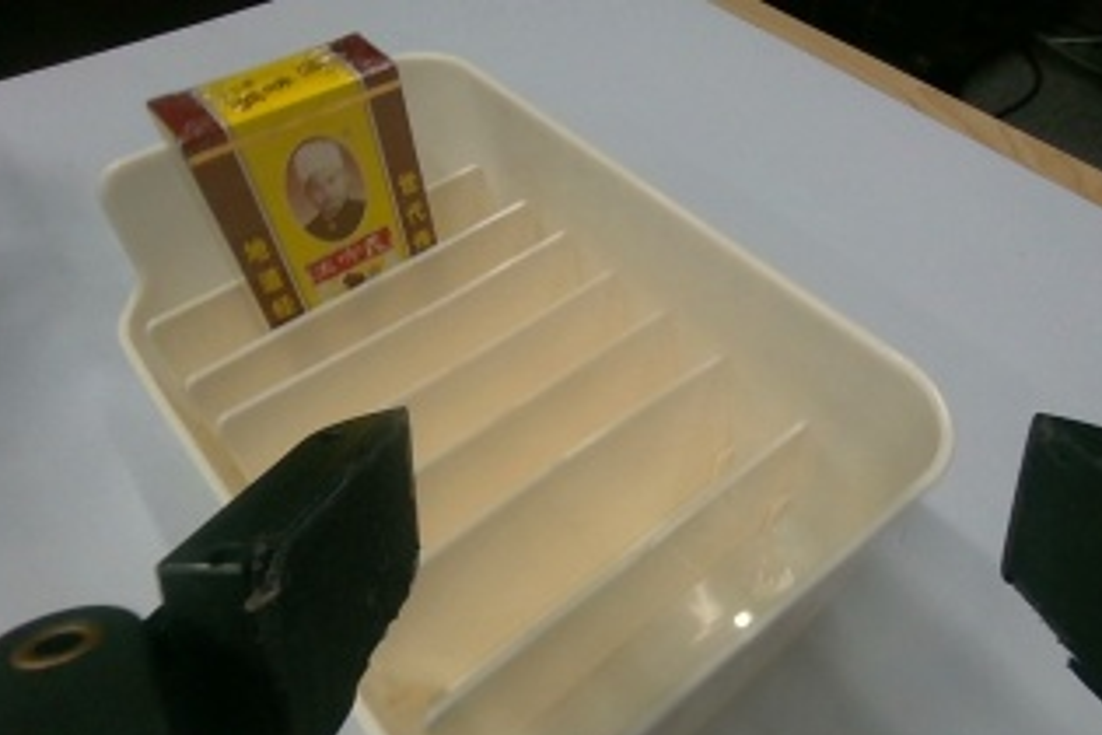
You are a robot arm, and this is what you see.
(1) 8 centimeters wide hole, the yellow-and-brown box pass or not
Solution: yes
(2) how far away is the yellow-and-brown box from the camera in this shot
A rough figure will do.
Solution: 19 centimeters
